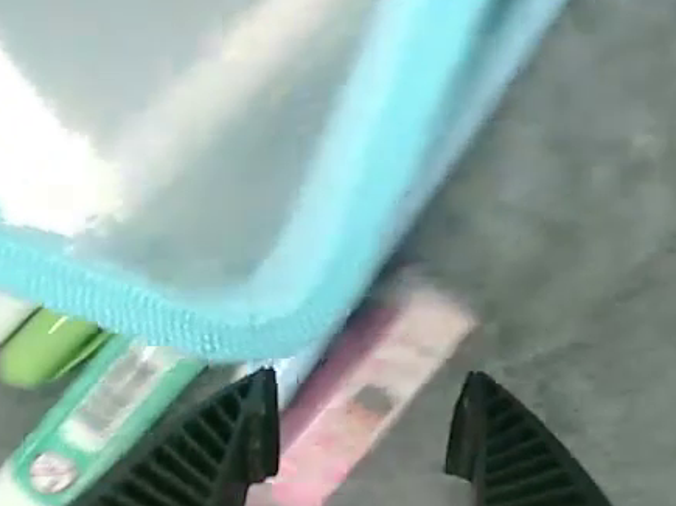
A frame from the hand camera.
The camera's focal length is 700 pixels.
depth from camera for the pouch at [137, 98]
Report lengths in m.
0.146 meters
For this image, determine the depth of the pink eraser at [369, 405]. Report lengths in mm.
150 millimeters
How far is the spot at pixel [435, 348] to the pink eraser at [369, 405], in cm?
1.9 centimeters
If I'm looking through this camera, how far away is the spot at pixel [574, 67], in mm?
149 millimeters
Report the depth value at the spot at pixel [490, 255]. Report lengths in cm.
15.8 centimeters
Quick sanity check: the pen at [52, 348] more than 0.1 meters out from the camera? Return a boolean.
True
